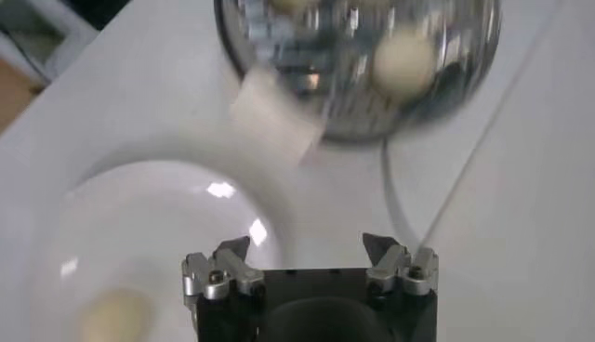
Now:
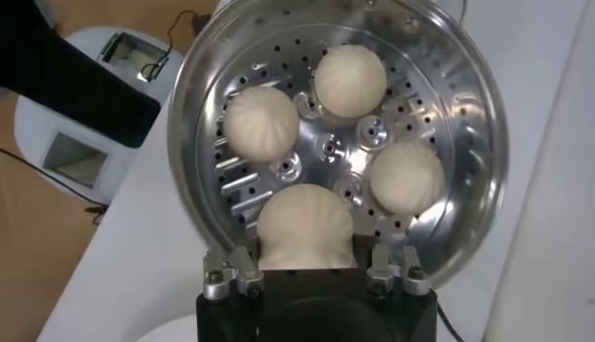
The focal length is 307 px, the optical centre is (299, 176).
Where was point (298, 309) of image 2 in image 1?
on the gripper
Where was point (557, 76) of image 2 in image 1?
[522, 58]
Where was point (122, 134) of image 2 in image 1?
[94, 14]
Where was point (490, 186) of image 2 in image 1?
[477, 70]
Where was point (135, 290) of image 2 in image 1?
[107, 131]
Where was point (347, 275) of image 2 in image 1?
on the gripper
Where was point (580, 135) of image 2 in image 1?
[527, 111]
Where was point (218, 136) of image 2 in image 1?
out of view
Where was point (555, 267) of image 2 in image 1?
[483, 209]
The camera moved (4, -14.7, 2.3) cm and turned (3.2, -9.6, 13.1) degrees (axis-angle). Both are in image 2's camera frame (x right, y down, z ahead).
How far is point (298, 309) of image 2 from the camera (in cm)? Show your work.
Match in image 1: it moves with the camera, so can't triangulate
Depth ~ 13.1 cm
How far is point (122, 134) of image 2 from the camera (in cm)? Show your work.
Match in image 1: (94, 14)
Lens distortion: small
With the camera's turn undone = (94, 14) rotated by (-3.2, 9.6, -13.1) degrees = (140, 88)
Parallax in y = 88 - 134 = -46 px
Pixels from centre = 88 - 176 = -88 px
Depth = (focal length * move down - pixels from centre * move ahead) / parallax = (307 * (-14.7) - (-88) * 2.3) / (-46) = (-4512.9 - (-202.4)) / (-46) = -4310.5 / (-46) = 93.7 cm
